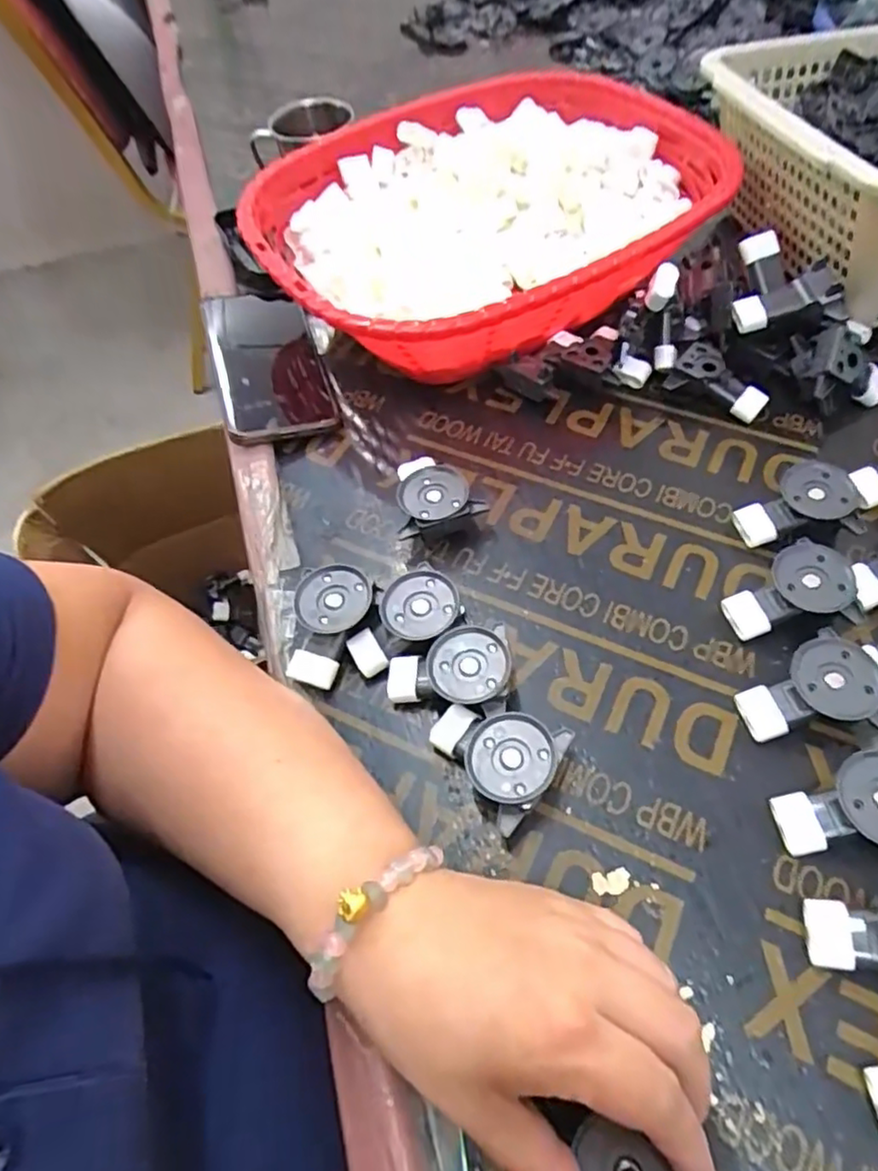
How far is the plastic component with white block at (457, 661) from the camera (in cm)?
34.7
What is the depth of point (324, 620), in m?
0.352
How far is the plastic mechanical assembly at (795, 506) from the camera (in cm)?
39.8
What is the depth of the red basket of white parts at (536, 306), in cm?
51.9
